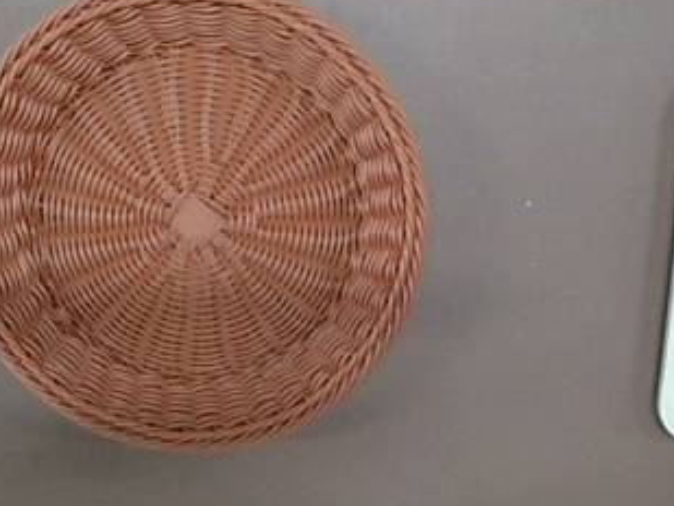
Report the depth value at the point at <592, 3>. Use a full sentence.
The depth of the point at <592, 3> is 58.1 centimeters.
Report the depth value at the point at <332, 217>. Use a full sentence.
The depth of the point at <332, 217> is 56.9 centimeters.
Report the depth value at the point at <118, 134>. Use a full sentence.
The depth of the point at <118, 134> is 55.0 centimeters.
